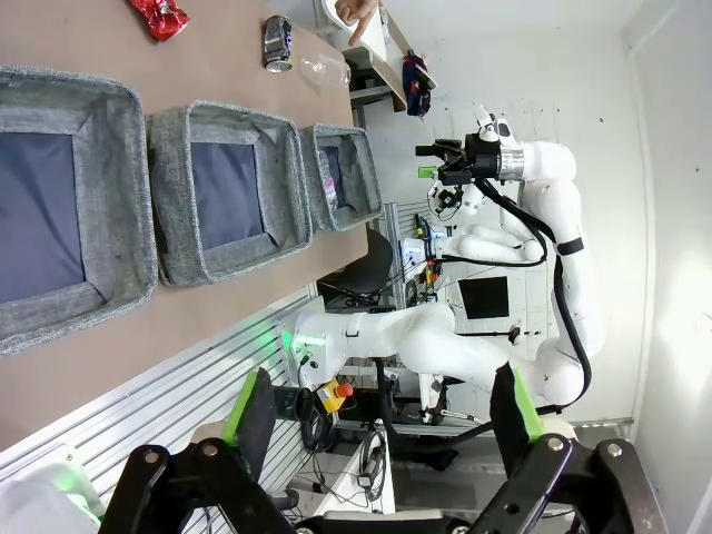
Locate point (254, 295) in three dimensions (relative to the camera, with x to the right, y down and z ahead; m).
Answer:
(-0.178, 0.038, 0.654)

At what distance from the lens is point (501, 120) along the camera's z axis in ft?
2.45

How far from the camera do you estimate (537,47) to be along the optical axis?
2.87m

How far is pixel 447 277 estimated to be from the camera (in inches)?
113.63

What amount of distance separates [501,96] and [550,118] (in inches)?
18.38

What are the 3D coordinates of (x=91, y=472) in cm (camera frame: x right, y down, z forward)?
(-39.9, 29.5, 44.9)

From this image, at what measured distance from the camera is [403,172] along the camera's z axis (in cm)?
362.1

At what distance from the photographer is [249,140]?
0.64 metres

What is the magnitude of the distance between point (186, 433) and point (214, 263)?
0.34m

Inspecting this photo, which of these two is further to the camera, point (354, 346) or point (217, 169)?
point (354, 346)

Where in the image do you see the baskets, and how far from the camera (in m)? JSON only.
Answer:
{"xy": [167, 240], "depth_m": 0.447}

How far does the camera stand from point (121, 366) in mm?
400

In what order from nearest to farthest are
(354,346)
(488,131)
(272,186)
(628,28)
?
1. (272,186)
2. (488,131)
3. (354,346)
4. (628,28)

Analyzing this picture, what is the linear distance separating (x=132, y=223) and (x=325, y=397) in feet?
2.67

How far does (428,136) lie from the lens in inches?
136.00

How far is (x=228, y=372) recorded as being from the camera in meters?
0.79

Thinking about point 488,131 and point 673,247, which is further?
point 673,247

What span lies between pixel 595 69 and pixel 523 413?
12.222ft
